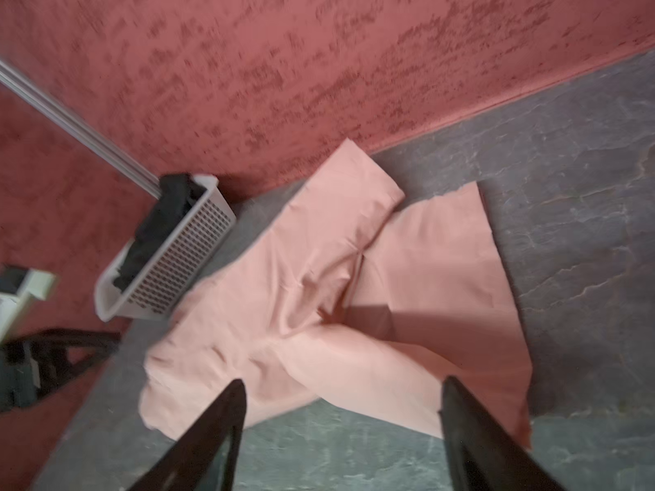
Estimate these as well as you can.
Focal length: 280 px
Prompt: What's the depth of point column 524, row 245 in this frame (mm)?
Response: 272 mm

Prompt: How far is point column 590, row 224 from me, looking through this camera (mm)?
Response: 245 mm

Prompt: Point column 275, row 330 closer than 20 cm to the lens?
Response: No

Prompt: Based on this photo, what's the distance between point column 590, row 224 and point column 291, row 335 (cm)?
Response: 30.3 cm

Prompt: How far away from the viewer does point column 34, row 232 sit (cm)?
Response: 66.3 cm

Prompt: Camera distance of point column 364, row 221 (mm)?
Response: 358 mm

